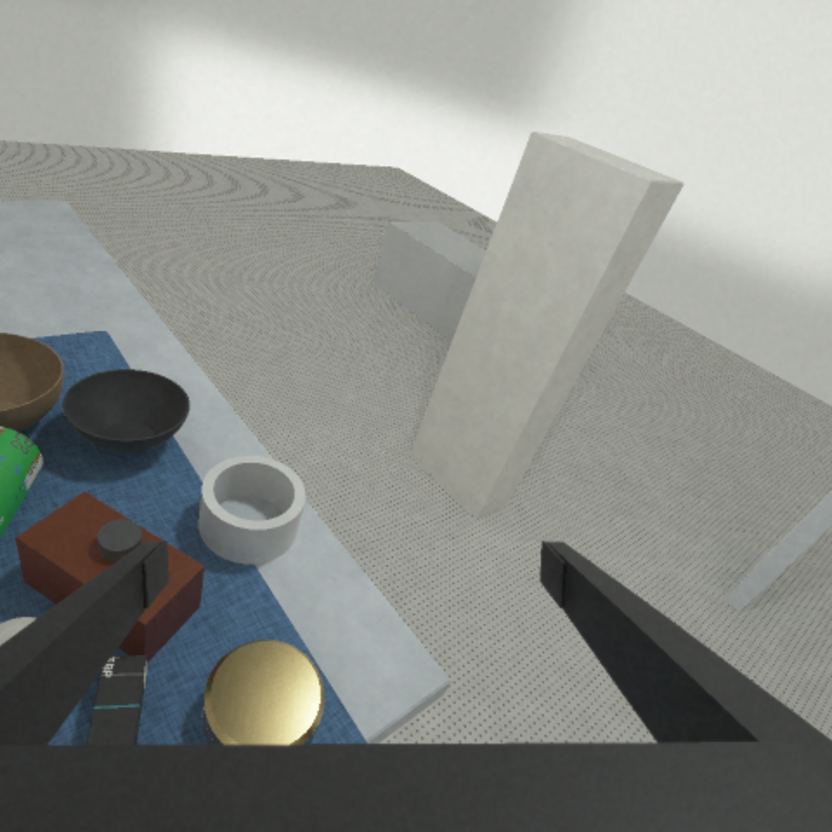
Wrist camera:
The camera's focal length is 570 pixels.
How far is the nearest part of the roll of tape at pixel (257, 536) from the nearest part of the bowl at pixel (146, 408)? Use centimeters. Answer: Roughly 6 centimeters.
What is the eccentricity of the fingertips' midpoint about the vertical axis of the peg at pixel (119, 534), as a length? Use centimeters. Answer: Roughly 23 centimeters.
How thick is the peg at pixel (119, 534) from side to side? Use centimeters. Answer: Roughly 3 centimeters.
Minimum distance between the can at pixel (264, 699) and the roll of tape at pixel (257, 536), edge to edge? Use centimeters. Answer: Roughly 9 centimeters.
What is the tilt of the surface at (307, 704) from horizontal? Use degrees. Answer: Roughly 0 deg.
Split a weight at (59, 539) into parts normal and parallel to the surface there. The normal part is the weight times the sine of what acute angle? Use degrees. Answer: Roughly 90 deg.
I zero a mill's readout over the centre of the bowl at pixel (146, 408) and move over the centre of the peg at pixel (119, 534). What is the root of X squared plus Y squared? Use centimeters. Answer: Roughly 19 centimeters.
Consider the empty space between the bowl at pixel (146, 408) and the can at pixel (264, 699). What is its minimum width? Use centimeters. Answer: Roughly 22 centimeters.
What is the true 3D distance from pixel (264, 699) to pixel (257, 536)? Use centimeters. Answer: Roughly 14 centimeters.
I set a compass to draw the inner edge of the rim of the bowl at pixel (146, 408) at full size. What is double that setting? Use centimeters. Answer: Roughly 12 centimeters.
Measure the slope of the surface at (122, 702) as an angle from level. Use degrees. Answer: Roughly 0 deg.
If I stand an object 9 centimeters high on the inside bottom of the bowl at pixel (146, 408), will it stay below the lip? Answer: Nope.
